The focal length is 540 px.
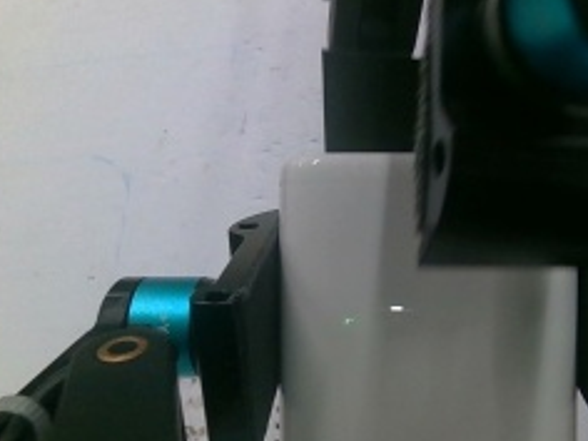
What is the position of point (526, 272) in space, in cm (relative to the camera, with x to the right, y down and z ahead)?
(3.8, 0.9, 8.4)

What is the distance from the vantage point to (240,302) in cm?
7.6

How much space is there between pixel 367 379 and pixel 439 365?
0.040 feet

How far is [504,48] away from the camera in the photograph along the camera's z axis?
6.6 cm

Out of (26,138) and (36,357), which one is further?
(26,138)

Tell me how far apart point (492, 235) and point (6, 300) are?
0.306 metres

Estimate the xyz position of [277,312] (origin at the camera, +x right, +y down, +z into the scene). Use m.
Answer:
(-0.002, 0.016, 0.092)

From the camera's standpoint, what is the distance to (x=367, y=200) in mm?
89

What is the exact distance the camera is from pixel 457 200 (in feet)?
0.231

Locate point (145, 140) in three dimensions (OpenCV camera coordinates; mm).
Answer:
(-85, -46, 334)

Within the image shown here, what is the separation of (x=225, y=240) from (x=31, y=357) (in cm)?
11.7

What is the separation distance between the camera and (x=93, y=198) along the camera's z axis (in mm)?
327

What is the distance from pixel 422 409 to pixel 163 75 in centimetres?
30.8

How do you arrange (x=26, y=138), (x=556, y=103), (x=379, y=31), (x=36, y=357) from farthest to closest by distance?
(x=26, y=138) > (x=36, y=357) > (x=379, y=31) > (x=556, y=103)

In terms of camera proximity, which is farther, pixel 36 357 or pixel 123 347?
pixel 36 357

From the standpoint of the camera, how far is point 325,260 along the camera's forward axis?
9.0 cm

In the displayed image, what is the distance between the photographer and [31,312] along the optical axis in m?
0.308

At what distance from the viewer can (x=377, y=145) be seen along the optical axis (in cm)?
12.7

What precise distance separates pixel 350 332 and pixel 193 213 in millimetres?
225

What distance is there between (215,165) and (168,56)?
9.2 cm

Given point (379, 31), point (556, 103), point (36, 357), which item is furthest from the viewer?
point (36, 357)

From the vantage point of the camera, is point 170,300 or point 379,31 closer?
point 170,300

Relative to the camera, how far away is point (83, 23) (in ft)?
1.288
